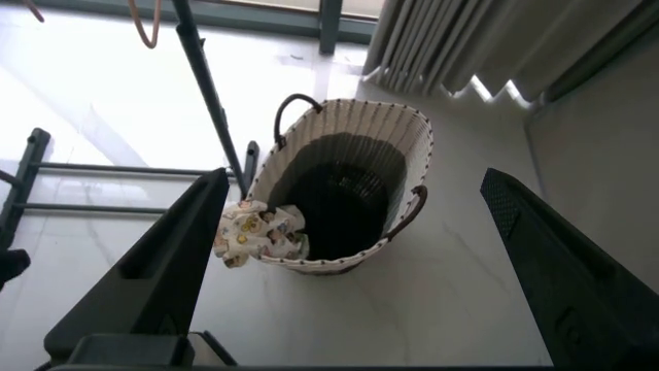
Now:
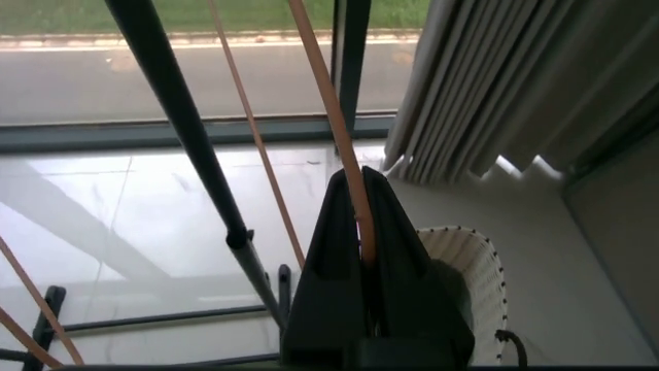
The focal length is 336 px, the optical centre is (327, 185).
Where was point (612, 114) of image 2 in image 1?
[584, 43]
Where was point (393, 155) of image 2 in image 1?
[372, 58]
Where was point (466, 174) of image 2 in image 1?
[439, 88]
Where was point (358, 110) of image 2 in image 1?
[345, 11]
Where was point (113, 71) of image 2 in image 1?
out of view
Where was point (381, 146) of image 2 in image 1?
[364, 52]
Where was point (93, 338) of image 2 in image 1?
[74, 177]
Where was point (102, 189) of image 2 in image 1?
[90, 50]
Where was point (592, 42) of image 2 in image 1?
out of view
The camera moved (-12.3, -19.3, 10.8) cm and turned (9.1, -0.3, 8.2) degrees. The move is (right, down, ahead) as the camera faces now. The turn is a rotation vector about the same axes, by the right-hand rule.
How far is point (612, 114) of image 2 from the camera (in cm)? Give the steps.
Same point in image 1: (584, 43)
Lens distortion: small
Corrected for the turn = (584, 43) rotated by (-9.1, 0.3, -8.2) degrees = (553, 69)
Parallax in x = 553 - 612 = -59 px
Pixels from centre = 553 - 327 = 226 px
Depth = (focal length × move right - pixels from centre × move ahead) / parallax = (336 × (-12.3) - 226 × 10.8) / (-59) = (-4132.8 - 2440.8) / (-59) = -6573.6 / (-59) = 111.4 cm
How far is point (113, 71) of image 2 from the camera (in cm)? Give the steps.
Same point in image 1: out of view, so can't triangulate
Estimated depth ≈ 112.8 cm
